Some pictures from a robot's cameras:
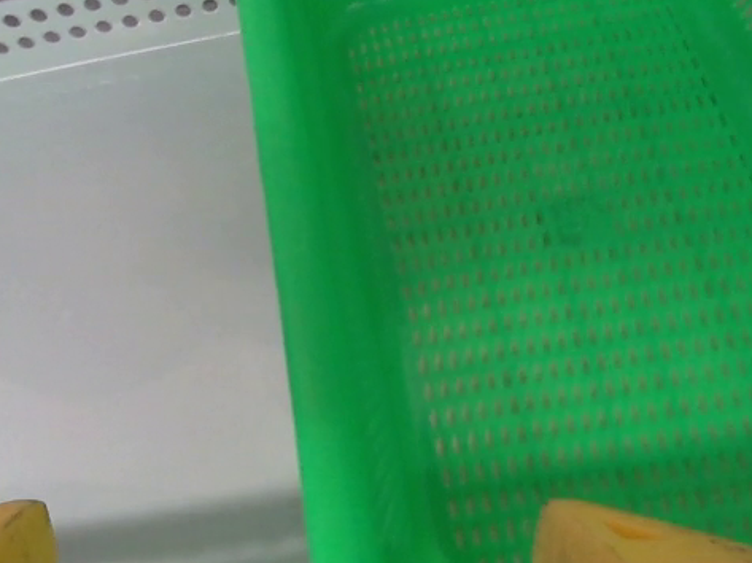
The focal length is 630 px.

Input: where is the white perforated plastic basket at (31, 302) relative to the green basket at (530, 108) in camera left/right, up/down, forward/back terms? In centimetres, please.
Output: 24.4cm left / 9.5cm down / 0.0cm back
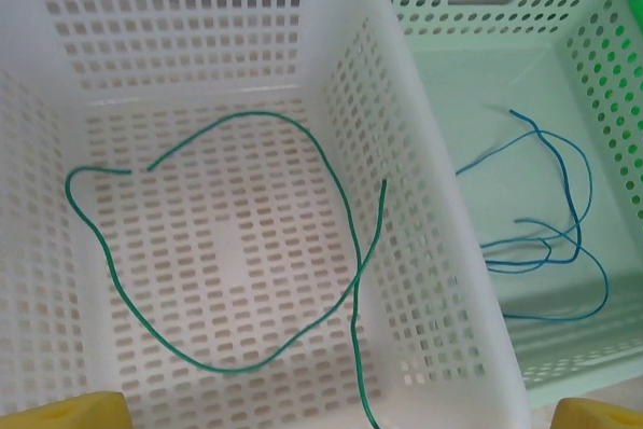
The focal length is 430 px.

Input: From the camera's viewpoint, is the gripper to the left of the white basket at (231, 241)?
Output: No
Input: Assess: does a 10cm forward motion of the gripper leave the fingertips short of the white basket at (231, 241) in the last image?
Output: Yes
